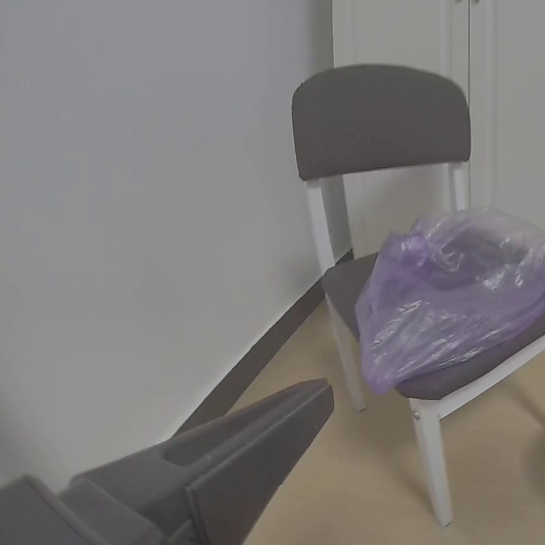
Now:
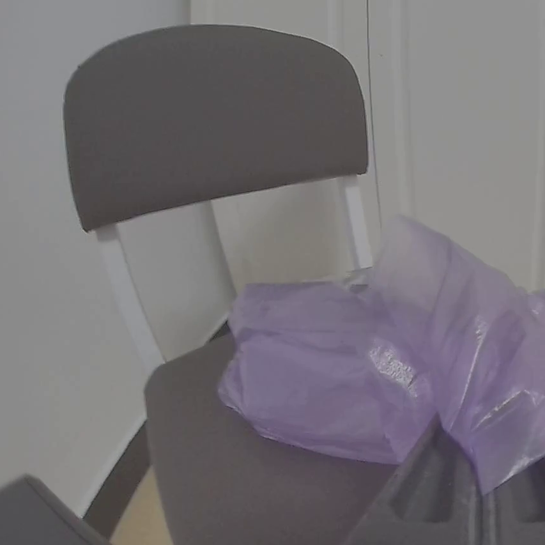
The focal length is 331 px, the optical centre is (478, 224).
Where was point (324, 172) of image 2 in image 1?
[444, 159]
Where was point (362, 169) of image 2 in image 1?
[466, 158]
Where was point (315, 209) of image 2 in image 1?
[423, 184]
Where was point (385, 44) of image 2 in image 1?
[481, 72]
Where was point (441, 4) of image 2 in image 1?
[521, 45]
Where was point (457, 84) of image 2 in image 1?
[530, 103]
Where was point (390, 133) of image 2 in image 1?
[481, 135]
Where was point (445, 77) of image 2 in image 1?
[522, 97]
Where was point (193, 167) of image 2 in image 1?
[373, 150]
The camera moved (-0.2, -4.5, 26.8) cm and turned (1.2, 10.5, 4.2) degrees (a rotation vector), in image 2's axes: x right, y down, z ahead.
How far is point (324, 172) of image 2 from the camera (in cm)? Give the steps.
Same point in image 1: (444, 159)
Lens distortion: too large to triangulate
Depth by eye ≈ 42.8 cm
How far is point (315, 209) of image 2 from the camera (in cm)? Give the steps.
Same point in image 1: (423, 184)
Lens distortion: too large to triangulate
Depth by eye ≈ 64.6 cm
